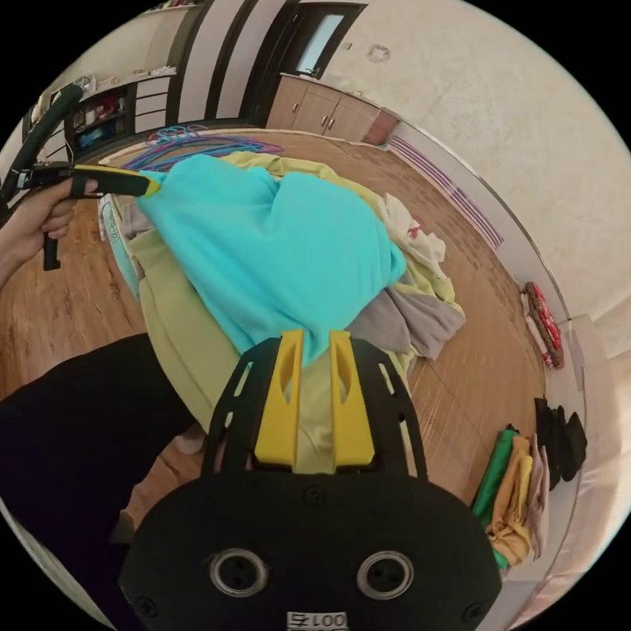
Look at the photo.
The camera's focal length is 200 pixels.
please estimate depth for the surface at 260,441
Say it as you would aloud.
fifty-nine millimetres
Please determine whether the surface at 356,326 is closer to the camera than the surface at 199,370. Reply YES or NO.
NO
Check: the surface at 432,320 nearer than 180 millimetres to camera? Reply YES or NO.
NO
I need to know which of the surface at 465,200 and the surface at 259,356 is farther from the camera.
the surface at 465,200
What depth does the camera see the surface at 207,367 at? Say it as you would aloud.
one hundred ninety-nine millimetres
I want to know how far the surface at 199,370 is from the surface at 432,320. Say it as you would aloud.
three hundred eighty-two millimetres
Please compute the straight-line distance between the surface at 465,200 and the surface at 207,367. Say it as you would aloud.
two thousand one hundred thirty-five millimetres
